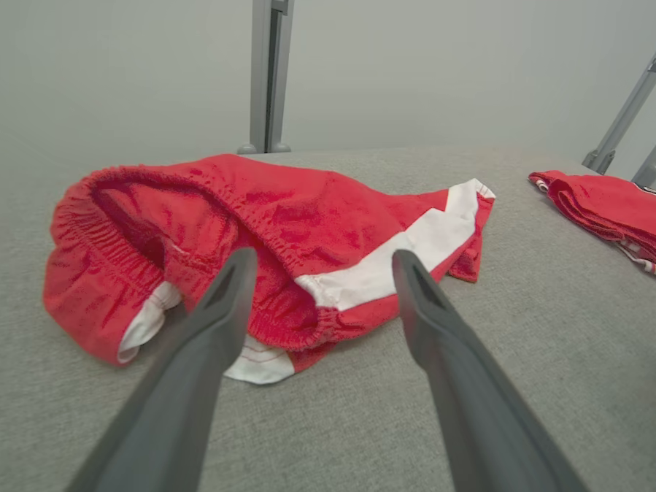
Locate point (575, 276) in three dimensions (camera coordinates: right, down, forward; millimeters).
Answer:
(206, 26, 290)

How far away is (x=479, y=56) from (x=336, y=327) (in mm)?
772

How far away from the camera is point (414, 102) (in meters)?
0.755

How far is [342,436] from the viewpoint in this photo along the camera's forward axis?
0.170 meters

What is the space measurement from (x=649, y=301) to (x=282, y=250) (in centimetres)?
31.3

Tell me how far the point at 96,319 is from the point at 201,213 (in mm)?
68

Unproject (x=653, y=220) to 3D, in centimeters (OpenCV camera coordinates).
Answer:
(33.3, -2.6, 34.6)

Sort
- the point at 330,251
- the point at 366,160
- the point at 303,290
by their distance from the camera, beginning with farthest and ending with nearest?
1. the point at 366,160
2. the point at 330,251
3. the point at 303,290

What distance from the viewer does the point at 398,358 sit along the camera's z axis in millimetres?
206

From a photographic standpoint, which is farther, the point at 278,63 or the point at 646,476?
the point at 278,63

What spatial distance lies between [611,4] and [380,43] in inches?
22.30

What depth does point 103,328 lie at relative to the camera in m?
0.164

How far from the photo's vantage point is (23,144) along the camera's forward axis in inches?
21.42

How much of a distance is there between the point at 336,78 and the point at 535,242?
1.644ft

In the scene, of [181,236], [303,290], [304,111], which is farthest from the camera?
[304,111]

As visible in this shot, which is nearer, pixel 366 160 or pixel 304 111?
pixel 366 160

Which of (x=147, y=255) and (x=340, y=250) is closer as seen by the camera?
(x=147, y=255)

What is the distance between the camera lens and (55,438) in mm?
151

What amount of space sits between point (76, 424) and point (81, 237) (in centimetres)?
8.4

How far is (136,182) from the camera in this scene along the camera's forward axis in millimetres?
173

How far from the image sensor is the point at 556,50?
2.540ft

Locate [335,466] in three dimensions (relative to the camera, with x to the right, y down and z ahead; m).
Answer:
(0.003, 0.099, 0.160)

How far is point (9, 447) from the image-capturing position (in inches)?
5.73
